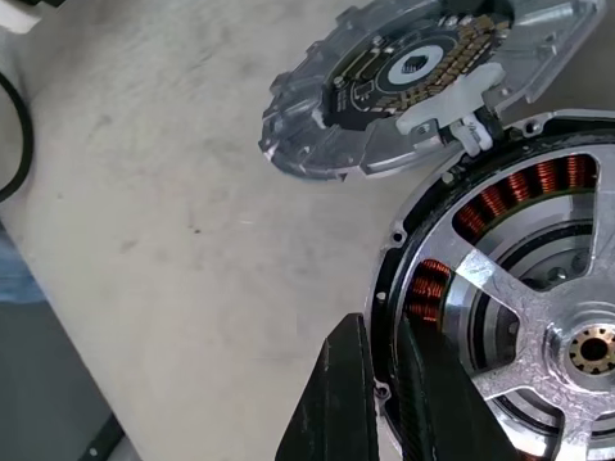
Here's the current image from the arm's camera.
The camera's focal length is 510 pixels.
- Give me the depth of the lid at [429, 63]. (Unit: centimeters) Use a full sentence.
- The range from the camera to the lid at [429, 63] is 12.2 cm.
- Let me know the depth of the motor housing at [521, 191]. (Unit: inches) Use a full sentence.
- Measured from the camera, the motor housing at [521, 191] is 3.8 in away.
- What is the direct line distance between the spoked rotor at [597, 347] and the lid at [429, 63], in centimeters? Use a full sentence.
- The distance of the spoked rotor at [597, 347] from the lid at [429, 63] is about 7.4 cm.
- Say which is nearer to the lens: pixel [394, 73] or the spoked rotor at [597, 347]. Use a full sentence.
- Pixel [394, 73] and the spoked rotor at [597, 347] differ in depth, and the closer of them is the spoked rotor at [597, 347].
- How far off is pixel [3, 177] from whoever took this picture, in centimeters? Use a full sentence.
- The camera sees pixel [3, 177] at a depth of 27.8 cm.
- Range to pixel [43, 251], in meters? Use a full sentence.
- The z-distance from the camera to pixel [43, 251] is 0.255 m.
